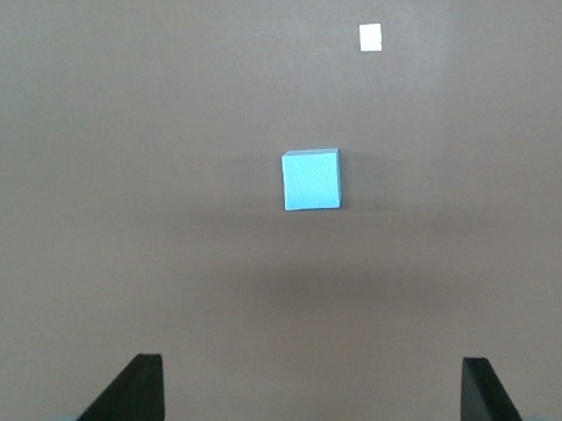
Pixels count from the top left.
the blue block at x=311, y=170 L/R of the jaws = left
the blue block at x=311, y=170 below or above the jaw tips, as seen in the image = above
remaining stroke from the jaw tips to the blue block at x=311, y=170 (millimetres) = 387
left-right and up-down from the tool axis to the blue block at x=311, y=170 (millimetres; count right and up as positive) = (-28, 34)
